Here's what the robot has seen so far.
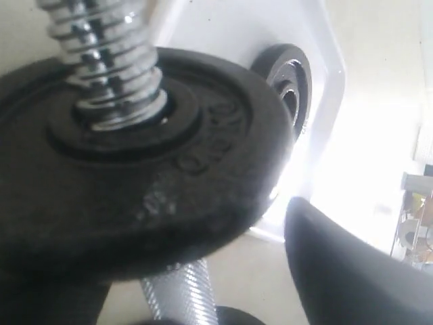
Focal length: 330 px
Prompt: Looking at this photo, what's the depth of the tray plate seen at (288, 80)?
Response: Close to 24.7 centimeters.

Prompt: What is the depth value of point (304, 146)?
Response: The camera is 32.3 centimeters from point (304, 146).

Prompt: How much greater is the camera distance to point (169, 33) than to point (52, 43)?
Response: My estimate is 4.1 centimeters.

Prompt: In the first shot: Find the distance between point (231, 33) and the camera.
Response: I'd say 20.4 centimeters.

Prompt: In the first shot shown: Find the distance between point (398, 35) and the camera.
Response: Close to 56.5 centimeters.

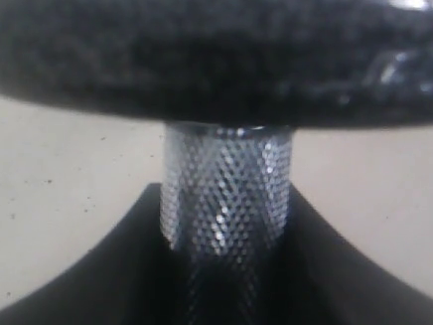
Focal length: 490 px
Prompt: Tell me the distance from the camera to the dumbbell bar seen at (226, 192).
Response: Close to 9.4 centimeters.

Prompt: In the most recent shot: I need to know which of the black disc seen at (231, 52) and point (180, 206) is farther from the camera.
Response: Point (180, 206), it's more distant.

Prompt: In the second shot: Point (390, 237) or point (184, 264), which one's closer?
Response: I'd say point (184, 264).

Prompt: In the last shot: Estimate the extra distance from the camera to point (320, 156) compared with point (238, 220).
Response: 12.4 centimeters.

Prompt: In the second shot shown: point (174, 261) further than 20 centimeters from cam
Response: Nope

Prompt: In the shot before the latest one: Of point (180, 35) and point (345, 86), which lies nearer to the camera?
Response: Closer: point (180, 35)

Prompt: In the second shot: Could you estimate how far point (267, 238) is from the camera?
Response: Somewhere near 9.9 centimeters.

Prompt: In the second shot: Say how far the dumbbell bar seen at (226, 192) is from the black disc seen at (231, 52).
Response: It's about 3.2 centimeters.

